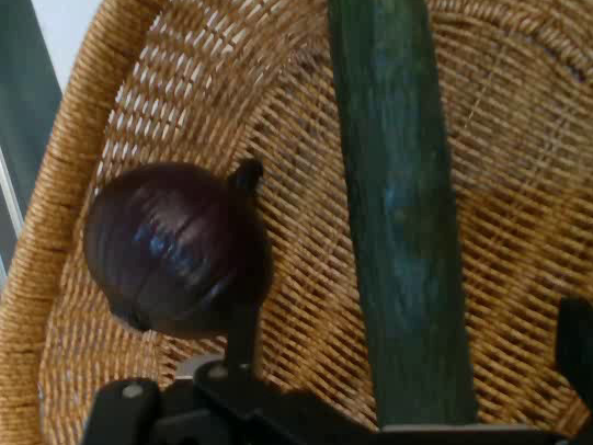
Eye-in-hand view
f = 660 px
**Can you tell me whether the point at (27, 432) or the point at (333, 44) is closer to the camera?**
the point at (333, 44)

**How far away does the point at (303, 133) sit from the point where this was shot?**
30 centimeters

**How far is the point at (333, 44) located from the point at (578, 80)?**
9 centimeters

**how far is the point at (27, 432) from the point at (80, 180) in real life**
12 centimeters

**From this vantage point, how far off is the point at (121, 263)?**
25 centimeters

